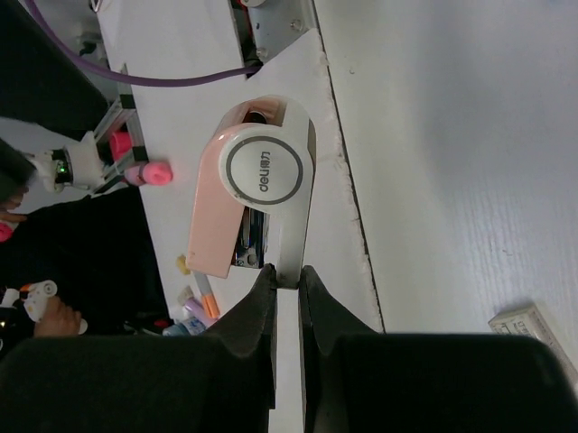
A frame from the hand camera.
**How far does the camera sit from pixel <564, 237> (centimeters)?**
About 23.0 cm

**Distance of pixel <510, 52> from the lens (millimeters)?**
About 231 mm

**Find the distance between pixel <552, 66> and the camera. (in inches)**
About 8.5 in

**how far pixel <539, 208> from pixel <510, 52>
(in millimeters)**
About 105 mm

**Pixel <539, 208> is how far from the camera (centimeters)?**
About 23.7 cm

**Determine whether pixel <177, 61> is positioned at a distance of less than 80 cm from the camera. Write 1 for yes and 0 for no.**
1

